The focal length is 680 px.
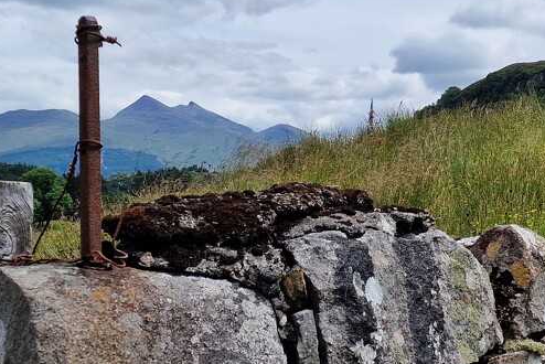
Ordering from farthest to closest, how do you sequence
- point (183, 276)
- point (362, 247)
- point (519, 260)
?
point (519, 260)
point (362, 247)
point (183, 276)

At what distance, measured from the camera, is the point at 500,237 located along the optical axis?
3.56 m

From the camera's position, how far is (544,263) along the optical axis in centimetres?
355

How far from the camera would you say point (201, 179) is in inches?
480

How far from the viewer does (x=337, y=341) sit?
2634 millimetres

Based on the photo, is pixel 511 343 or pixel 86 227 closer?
pixel 86 227

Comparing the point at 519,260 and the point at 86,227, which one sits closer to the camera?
the point at 86,227

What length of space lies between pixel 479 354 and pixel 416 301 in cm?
50

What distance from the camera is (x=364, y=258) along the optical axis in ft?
9.38

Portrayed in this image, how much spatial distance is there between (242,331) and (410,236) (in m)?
1.16

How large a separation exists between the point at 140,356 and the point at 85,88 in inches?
37.3

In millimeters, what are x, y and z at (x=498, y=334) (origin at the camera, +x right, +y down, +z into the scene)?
(1112, 755, 3299)

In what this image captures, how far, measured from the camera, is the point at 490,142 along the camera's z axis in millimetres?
12808

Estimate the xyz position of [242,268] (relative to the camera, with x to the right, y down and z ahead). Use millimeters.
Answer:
(-117, 336, 2596)

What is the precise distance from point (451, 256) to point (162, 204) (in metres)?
1.41

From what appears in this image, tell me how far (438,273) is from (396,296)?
1.04ft

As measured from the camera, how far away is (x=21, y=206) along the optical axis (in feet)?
8.65

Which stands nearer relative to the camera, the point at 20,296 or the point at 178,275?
the point at 20,296

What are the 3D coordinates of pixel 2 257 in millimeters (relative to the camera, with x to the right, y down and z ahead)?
(-1029, 290, 2573)

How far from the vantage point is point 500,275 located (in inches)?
138

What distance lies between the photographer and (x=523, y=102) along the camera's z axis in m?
16.0

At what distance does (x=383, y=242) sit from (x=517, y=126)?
40.4ft

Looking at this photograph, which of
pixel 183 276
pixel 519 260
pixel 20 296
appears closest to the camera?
pixel 20 296
